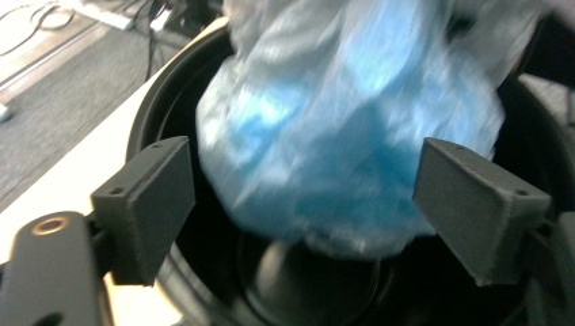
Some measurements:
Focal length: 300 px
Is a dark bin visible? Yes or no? Yes
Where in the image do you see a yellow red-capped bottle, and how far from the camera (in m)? No yellow red-capped bottle visible
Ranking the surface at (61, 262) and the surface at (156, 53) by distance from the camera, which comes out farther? The surface at (156, 53)
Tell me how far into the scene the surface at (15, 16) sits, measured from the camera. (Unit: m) About 1.65 meters
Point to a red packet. Red packet not found
